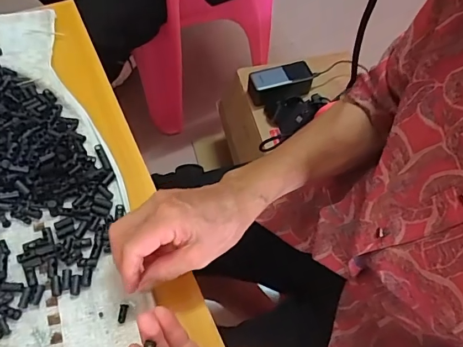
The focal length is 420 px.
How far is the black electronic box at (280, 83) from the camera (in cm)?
88.3
